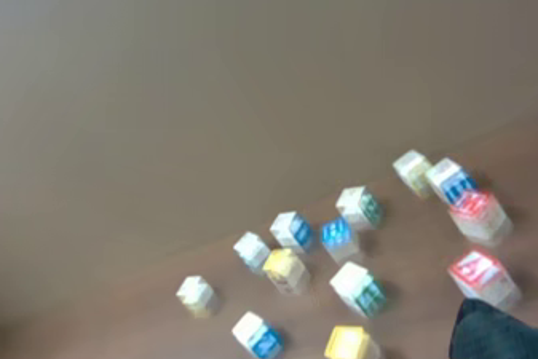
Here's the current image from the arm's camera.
Q1. State the lateral offset of the cube at (479, 272) with respect to the gripper tips. (in centimeters) No need to be exact.
A1. Around 21 centimeters to the right.

Q2. What is the distance between the camera and the cube at (479, 272), in centimeters? No need to be exact.
A2. It's about 40 centimeters away.

